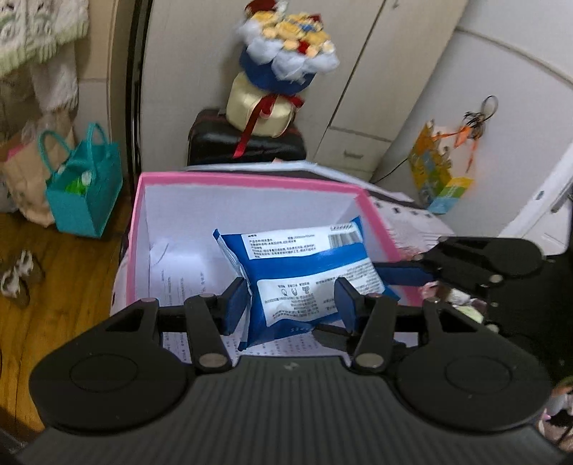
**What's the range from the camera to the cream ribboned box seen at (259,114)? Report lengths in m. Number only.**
0.67

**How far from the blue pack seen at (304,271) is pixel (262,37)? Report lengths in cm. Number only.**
54

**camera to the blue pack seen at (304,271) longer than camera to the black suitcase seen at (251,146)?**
no

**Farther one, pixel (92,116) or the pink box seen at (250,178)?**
pixel (92,116)

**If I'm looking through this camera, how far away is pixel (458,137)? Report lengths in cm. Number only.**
68

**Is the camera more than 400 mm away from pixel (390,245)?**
no

